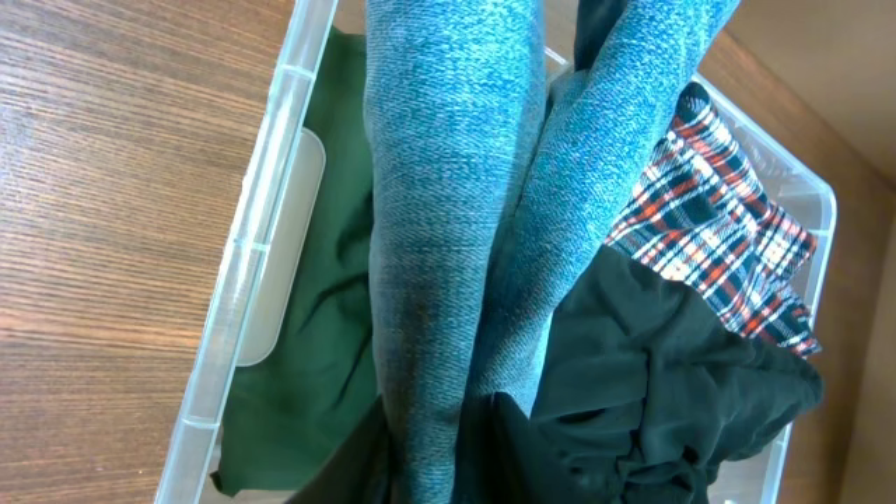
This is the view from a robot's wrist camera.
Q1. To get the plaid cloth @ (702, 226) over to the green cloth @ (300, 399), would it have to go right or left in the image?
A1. Left.

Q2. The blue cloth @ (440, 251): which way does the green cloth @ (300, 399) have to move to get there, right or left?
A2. Right.

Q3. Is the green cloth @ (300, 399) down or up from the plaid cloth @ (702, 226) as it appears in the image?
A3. Down.

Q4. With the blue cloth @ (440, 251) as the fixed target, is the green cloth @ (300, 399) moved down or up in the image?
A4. Up.

